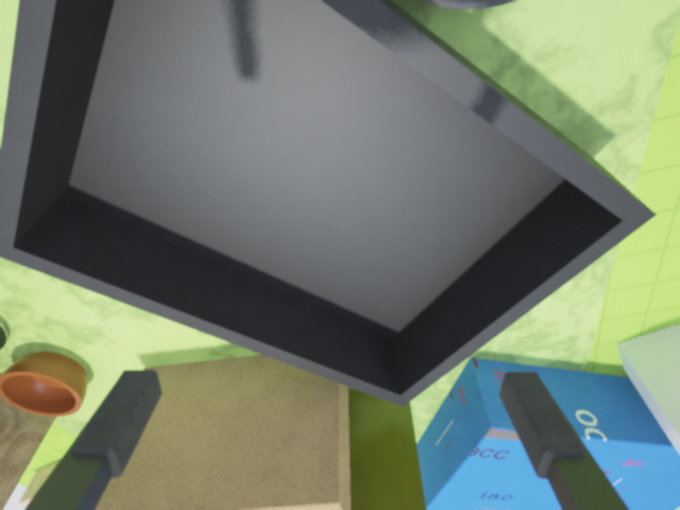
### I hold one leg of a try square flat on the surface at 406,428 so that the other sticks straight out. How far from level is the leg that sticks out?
roughly 0 degrees

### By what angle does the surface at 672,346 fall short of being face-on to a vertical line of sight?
roughly 90 degrees

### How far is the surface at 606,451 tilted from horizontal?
roughly 0 degrees

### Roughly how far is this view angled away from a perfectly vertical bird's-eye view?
roughly 38 degrees

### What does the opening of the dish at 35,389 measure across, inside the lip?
roughly 47 millimeters

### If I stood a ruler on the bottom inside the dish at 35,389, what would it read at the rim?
roughly 18 millimeters

